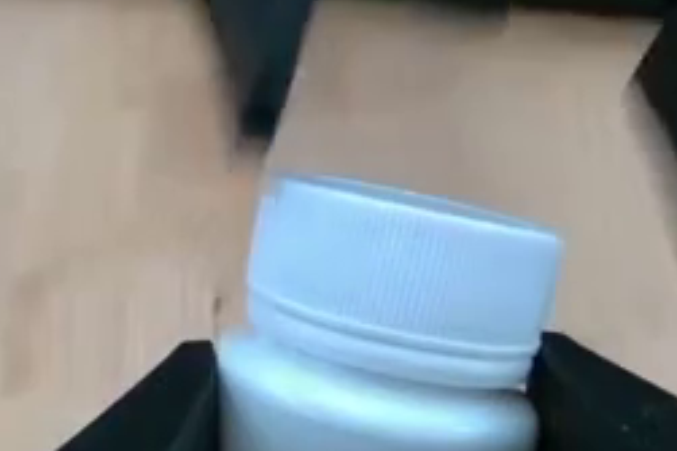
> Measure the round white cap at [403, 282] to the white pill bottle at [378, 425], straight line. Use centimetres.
1.4 centimeters
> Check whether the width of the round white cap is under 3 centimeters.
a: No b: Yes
b
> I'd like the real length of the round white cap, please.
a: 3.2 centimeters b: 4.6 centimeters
a
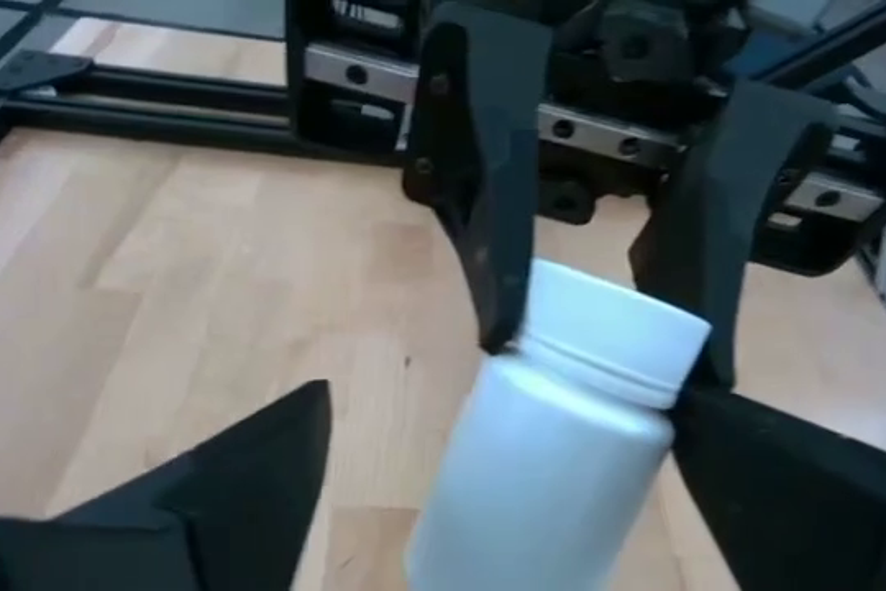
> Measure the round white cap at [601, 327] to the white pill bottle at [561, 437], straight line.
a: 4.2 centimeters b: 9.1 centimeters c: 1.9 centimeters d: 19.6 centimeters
c
